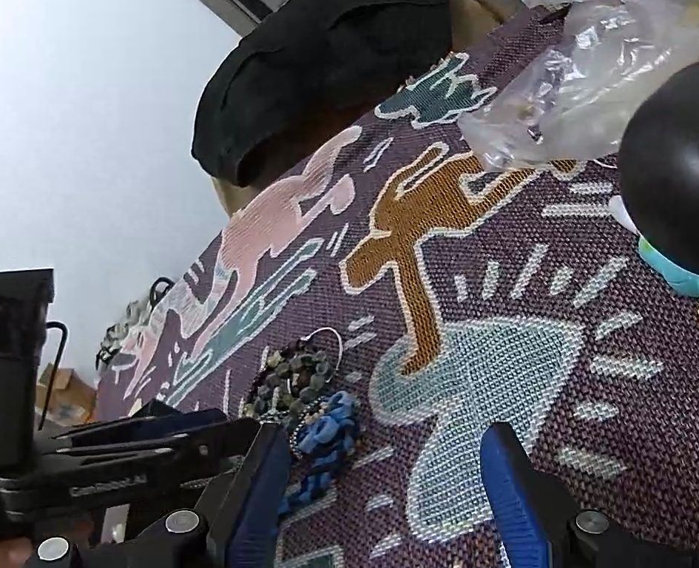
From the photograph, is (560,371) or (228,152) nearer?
(560,371)

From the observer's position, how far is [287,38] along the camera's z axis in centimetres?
61.3

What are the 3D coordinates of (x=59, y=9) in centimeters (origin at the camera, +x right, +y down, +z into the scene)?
(-110.0, -104.8, 122.0)

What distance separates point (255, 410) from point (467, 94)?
0.301 m

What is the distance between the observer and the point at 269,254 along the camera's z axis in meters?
0.450

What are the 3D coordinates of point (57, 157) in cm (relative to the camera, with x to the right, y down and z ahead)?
(-123.2, -55.2, 158.2)

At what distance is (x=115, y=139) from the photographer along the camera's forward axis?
1592mm

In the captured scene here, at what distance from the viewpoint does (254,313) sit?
0.392 m

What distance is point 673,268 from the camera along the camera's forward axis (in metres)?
0.132

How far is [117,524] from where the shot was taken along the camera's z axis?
0.287 metres

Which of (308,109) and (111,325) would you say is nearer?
(308,109)

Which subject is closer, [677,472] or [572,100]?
[677,472]

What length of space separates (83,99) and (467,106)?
170.3 centimetres

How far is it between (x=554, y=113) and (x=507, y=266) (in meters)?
0.082

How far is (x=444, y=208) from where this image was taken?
279 mm

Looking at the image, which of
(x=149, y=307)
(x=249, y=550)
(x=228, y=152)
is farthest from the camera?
(x=149, y=307)

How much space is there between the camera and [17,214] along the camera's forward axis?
66.67 inches

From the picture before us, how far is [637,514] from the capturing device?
10.9 centimetres

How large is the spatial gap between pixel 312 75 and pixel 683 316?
0.611m

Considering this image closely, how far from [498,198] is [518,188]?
1.3 cm

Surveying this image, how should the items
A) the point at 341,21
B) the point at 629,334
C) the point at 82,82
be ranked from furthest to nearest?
1. the point at 82,82
2. the point at 341,21
3. the point at 629,334

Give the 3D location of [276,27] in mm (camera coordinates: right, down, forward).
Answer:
(-119, -401, 626)

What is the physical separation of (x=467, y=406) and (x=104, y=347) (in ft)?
7.210
